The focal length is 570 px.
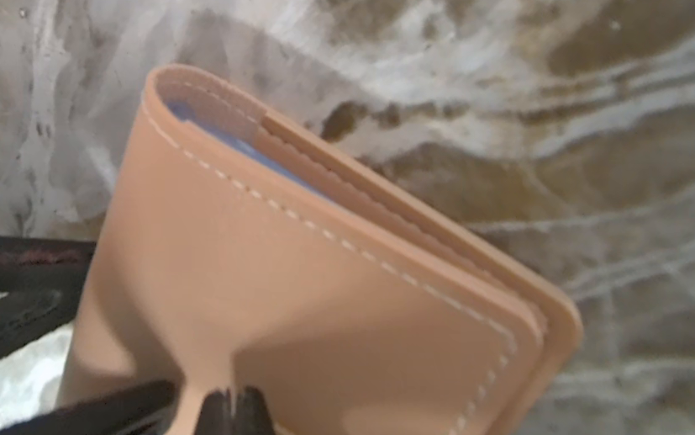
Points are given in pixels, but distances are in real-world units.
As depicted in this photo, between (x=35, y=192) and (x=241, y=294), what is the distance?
7.2cm

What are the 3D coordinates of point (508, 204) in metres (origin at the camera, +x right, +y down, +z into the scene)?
(0.024, -0.003, 0.096)

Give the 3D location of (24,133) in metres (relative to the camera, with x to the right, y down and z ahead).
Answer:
(-0.079, -0.018, 0.126)

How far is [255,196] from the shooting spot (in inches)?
3.51

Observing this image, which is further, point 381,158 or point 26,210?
point 26,210

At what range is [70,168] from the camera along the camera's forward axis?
125mm

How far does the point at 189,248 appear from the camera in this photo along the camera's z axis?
96 mm

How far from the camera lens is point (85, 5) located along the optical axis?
0.354 feet

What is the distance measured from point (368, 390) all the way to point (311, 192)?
30 mm

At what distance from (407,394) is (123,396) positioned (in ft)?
0.160

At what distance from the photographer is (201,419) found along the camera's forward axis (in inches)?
3.54

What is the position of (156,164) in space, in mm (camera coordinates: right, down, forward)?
(-33, -8, 92)

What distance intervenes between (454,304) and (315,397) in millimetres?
28

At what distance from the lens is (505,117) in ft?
0.300

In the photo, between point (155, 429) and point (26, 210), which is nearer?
point (155, 429)

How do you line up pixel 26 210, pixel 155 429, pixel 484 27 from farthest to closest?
pixel 26 210
pixel 155 429
pixel 484 27

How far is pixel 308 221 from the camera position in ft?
0.291

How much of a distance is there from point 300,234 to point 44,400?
0.366 ft

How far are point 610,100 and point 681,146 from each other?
10 millimetres

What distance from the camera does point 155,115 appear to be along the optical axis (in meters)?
0.089

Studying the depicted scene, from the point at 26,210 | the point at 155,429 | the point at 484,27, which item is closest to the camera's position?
the point at 484,27

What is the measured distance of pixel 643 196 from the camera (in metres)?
0.090
